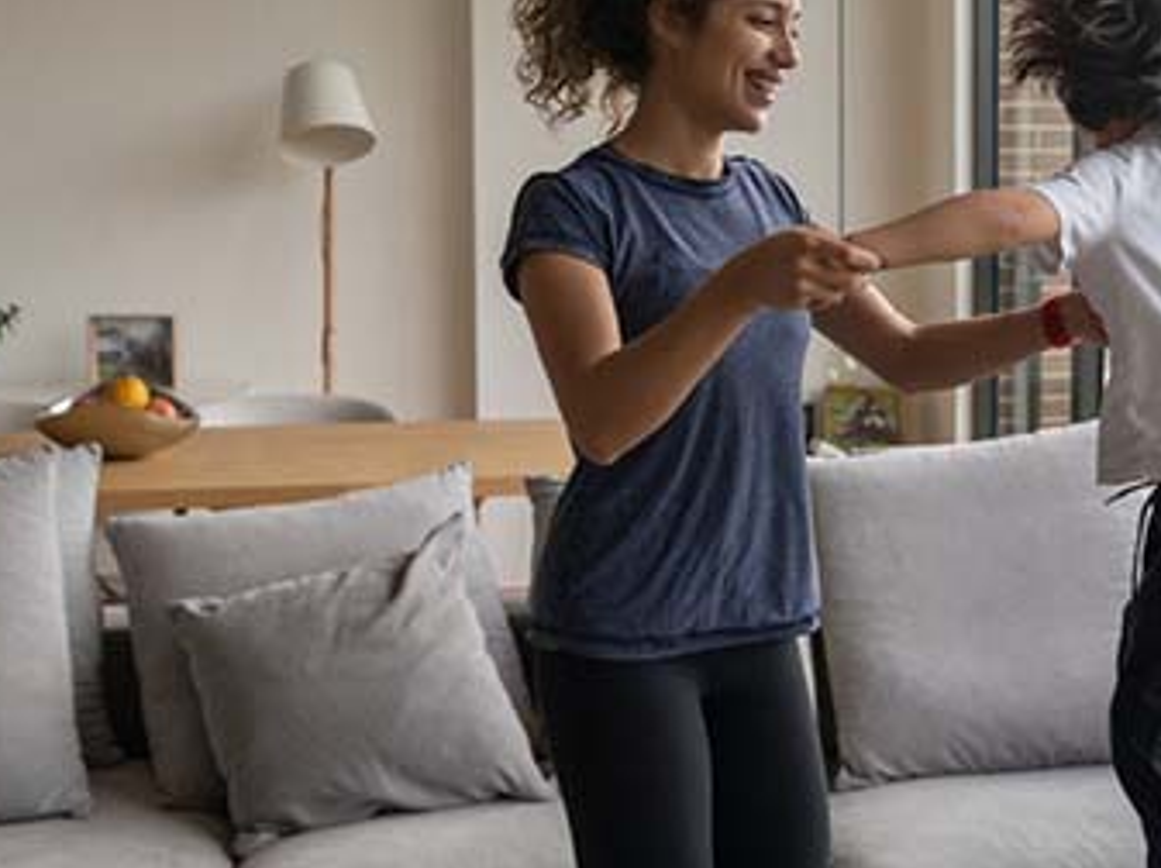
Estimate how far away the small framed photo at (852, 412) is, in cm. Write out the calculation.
Endpoints: (814, 415), (900, 415)
Real size ≈ 24.3 cm
Size in the image = 900 − 814 = 86 px
Focal length ≈ 2080 px
Distance = focal length × real size / size in the image = 2080 × 24.3 / 86 = 587.7 cm
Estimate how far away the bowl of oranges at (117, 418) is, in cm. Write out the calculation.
Endpoints: (35, 424), (199, 419)
Real size ≈ 31.4 cm
Size in the image = √((199 − 35)² + (424 − 419)²) = 164 px
Distance = focal length × real size / size in the image = 2080 × 31.4 / 164 = 398.2 cm
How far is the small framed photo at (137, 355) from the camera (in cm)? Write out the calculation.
Endpoints: (87, 350), (176, 350)
Real size ≈ 26.9 cm
Size in the image = 176 − 87 = 89 px
Distance = focal length × real size / size in the image = 2080 × 26.9 / 89 = 628.7 cm
